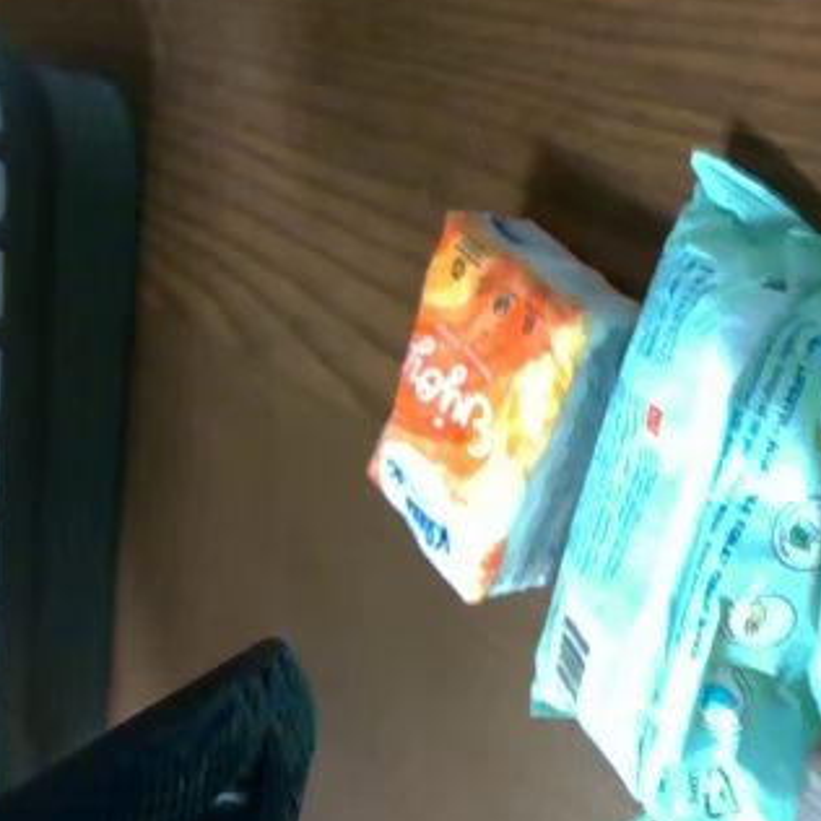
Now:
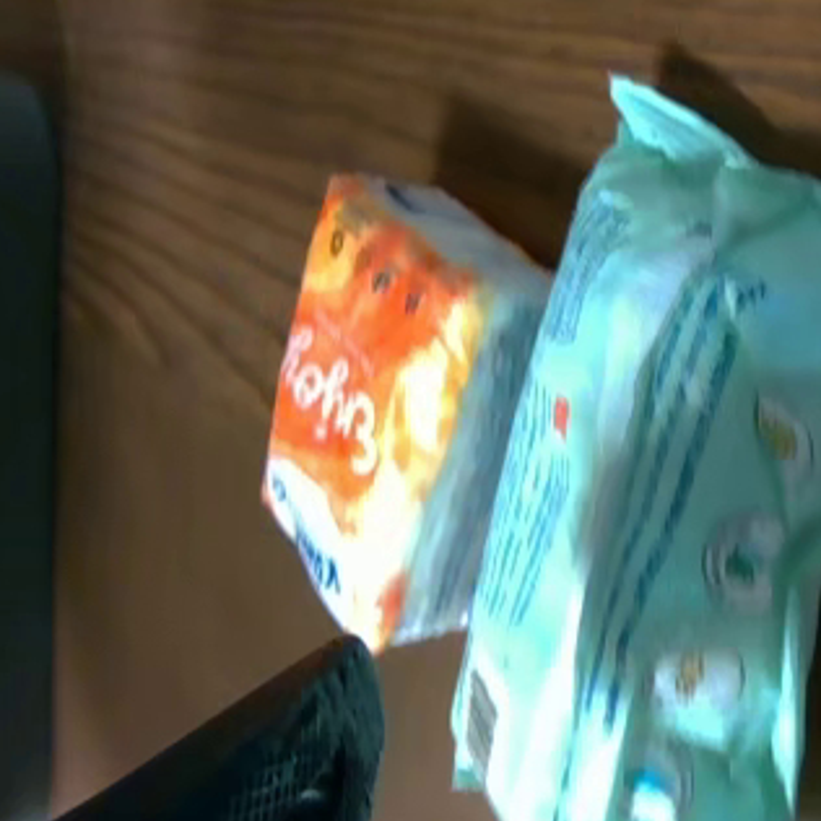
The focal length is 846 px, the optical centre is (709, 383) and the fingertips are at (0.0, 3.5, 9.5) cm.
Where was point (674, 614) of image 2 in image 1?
[750, 570]
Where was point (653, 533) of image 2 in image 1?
[735, 510]
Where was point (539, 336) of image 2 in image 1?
[629, 353]
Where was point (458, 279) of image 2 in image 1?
[567, 306]
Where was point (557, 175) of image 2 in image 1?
[633, 217]
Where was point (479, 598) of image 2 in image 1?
[569, 560]
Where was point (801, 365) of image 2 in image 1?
out of view
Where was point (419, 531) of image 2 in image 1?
[521, 505]
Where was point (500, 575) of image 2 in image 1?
[591, 541]
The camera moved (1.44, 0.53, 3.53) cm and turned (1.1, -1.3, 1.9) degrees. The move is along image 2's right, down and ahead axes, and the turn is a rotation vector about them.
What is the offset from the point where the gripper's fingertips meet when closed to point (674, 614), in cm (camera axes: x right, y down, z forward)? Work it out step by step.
In image 1: (750, 570)
Lens distortion: small
Without the rotation = (750, 570) rotated by (-1.1, 1.3, -1.9) degrees = (776, 586)
Parallax in x = 776 - 674 = 102 px
Pixels from centre = 776 - 709 = 67 px
Depth = (focal length * move right - pixels from centre * move ahead) / parallax = (846 * 1.44 - 67 * 3.53) / 102 = (1218.24 - 236.51) / 102 = 981.73 / 102 = 9.6 cm
Right of the camera = (x - centre x) * depth / focal length = (674 - 709) * 9.6 / 846 = -0.4 cm
Down from the camera = (y - centre y) * depth / focal length = (614 - 383) * 9.6 / 846 = 2.6 cm
Offset = (right, down, depth) - fingertips = (-0.4, 2.6, 9.6) - (0.0, 3.5, 9.5) = (-0.4, -0.9, 0.1) cm
Would the fingertips close on that exact spot? yes
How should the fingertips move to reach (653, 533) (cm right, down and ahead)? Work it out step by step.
In image 1: (735, 510)
Lens distortion: small
Without the rotation = (735, 510) rotated by (-1.1, 1.3, -1.9) degrees = (759, 526)
Parallax in x = 759 - 653 = 106 px
Pixels from centre = 759 - 709 = 50 px
Depth = (focal length * move right - pixels from centre * move ahead) / parallax = (846 * 1.44 - 50 * 3.53) / 106 = (1218.24 - 176.5) / 106 = 1041.74 / 106 = 9.8 cm
Right of the camera = (x - centre x) * depth / focal length = (653 - 709) * 9.8 / 846 = -0.6 cm
Down from the camera = (y - centre y) * depth / focal length = (533 - 383) * 9.8 / 846 = 1.7 cm
Offset = (right, down, depth) - fingertips = (-0.6, 1.7, 9.8) - (0.0, 3.5, 9.5) = (-0.6, -1.8, 0.3) cm
Would the fingertips close on that exact spot? maybe
